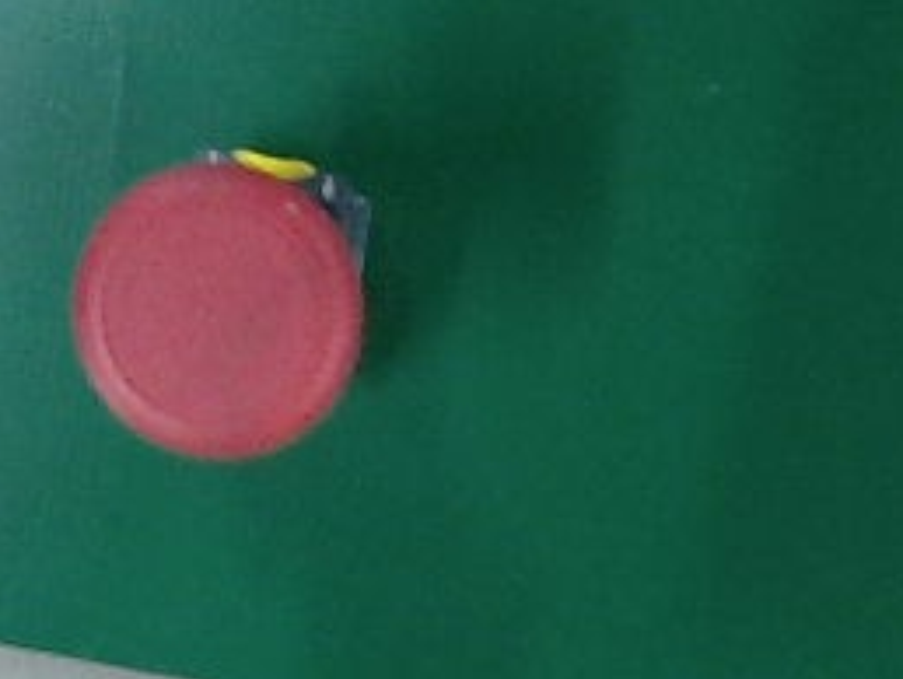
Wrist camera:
1. What's the camera's distance to the red-capped button at (218, 288), in metres? Digits only.
0.205
2. How wide must the gripper open to fit around the red-capped button at (218, 288), in metres? Digits only.
0.037
